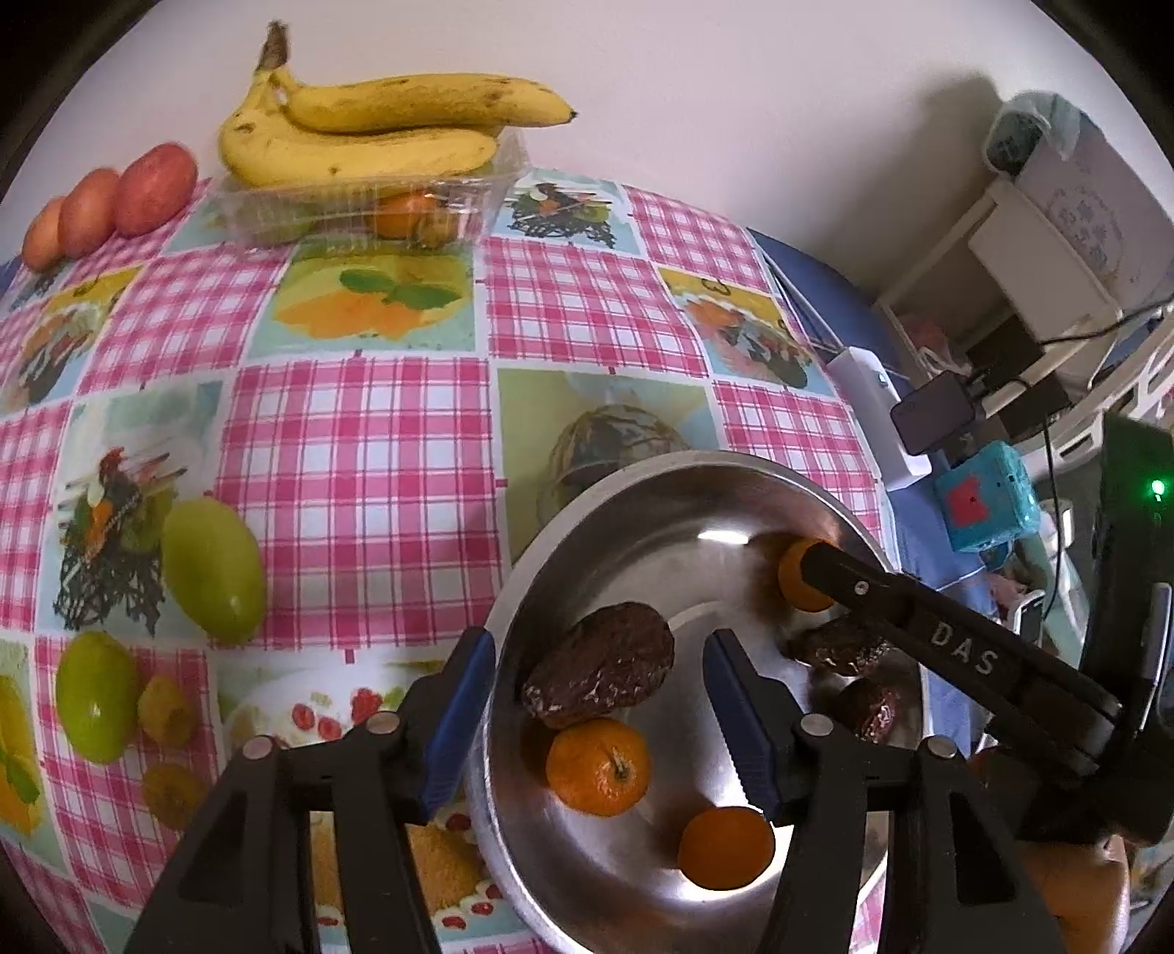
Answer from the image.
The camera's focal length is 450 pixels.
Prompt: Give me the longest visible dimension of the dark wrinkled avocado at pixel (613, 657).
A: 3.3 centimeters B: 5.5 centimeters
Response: B

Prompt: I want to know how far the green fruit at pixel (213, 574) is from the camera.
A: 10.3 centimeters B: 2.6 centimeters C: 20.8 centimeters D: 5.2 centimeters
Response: A

